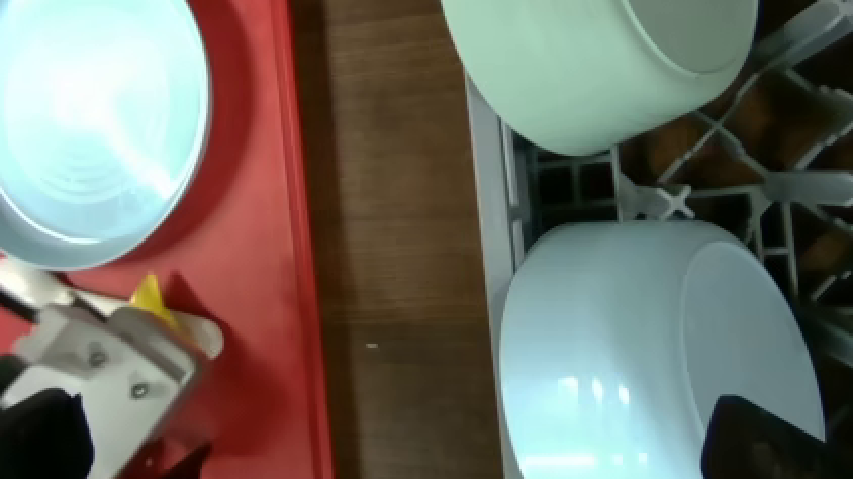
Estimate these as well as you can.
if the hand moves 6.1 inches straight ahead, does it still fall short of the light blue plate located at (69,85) Yes.
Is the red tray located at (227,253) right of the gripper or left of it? Left.
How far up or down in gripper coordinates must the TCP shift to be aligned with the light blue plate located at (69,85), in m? 0.032 meters down.
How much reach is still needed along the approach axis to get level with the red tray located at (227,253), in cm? ~22.8 centimeters.
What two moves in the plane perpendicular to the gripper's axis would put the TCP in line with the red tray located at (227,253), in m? 0.087 meters to the left / 0.106 meters down.
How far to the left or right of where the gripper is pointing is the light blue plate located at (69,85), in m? 0.184 meters to the left.
